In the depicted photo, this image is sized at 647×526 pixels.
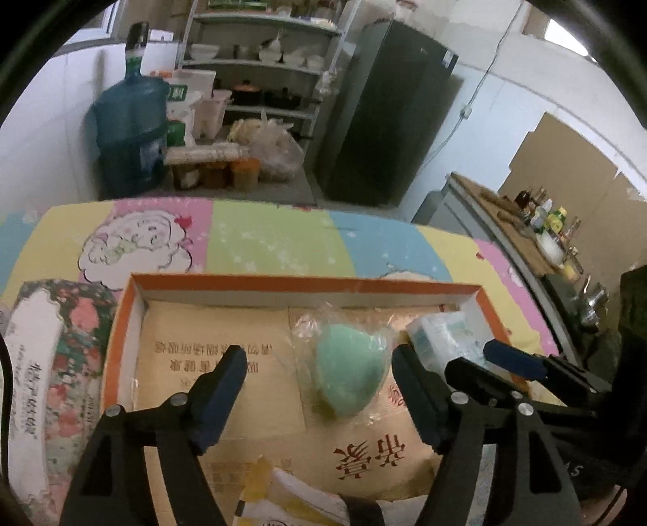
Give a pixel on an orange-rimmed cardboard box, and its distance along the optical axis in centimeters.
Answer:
(307,283), 15.8 centimeters

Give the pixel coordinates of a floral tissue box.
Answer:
[53, 372]

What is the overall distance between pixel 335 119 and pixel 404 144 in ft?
1.800

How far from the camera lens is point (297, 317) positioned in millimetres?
169

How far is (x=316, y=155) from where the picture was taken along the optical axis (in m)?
1.847

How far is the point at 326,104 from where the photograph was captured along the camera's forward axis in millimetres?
1514

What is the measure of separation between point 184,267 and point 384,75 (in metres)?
1.649

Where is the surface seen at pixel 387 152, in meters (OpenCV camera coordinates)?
(0.483, -0.953, 1.593)

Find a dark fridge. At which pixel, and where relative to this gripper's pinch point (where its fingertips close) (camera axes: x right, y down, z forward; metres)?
[387,113], offset (0.446, -1.164, 1.203)

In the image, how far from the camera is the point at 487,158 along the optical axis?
3.812 feet

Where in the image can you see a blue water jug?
(129, 134)

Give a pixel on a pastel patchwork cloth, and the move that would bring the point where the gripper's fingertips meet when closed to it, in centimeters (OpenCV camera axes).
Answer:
(275,239), offset (-4.2, -7.4, 9.1)

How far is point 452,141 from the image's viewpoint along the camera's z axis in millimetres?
1406

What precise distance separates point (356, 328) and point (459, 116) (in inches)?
76.33

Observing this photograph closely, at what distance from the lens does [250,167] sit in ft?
2.298

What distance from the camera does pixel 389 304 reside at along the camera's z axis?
0.636 ft

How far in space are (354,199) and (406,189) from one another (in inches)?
18.99

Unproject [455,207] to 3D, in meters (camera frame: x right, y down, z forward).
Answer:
(0.573, -0.320, 0.910)

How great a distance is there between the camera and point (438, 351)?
15.5cm

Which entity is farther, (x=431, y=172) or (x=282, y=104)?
(x=431, y=172)

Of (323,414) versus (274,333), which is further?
(274,333)

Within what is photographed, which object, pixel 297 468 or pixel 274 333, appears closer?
pixel 297 468
